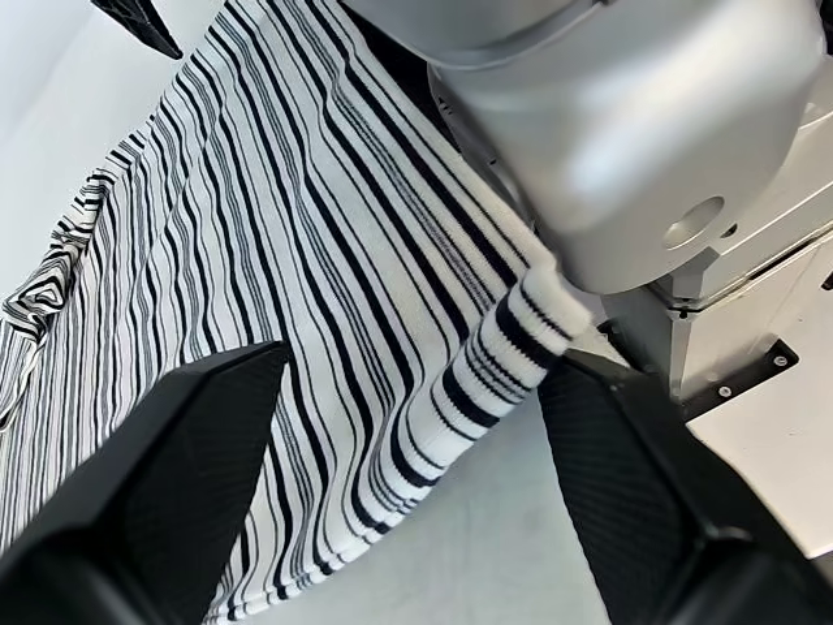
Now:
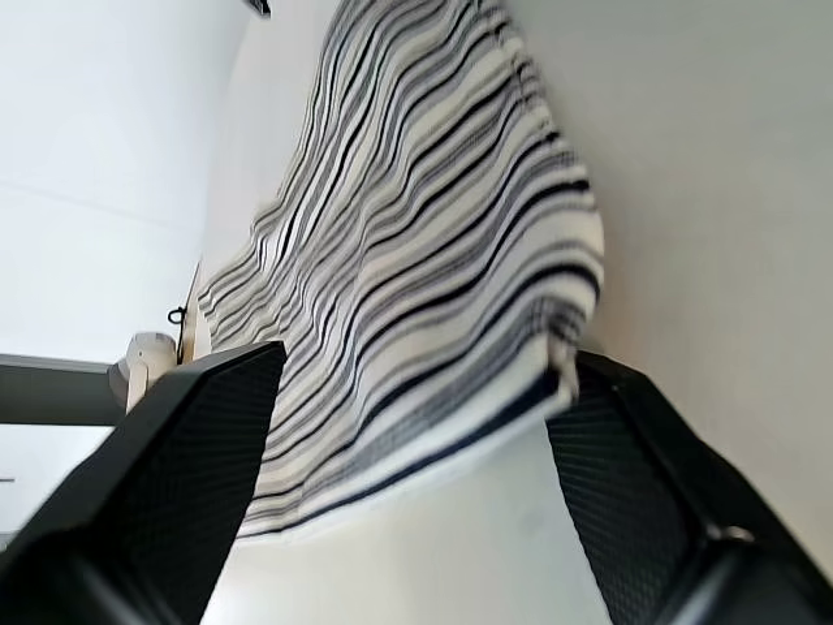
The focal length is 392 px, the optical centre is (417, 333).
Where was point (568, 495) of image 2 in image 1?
on the gripper
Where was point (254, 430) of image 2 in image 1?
on the gripper
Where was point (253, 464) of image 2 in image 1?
on the gripper
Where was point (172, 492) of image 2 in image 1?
on the gripper
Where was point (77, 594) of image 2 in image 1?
on the gripper
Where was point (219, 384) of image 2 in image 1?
on the gripper
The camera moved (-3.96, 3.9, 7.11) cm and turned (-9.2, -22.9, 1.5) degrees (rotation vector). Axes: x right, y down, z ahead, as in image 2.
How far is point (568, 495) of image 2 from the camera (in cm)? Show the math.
In image 1: it moves with the camera, so can't triangulate
Depth ≈ 8.3 cm
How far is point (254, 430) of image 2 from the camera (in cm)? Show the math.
In image 1: it moves with the camera, so can't triangulate
Depth ≈ 8.3 cm
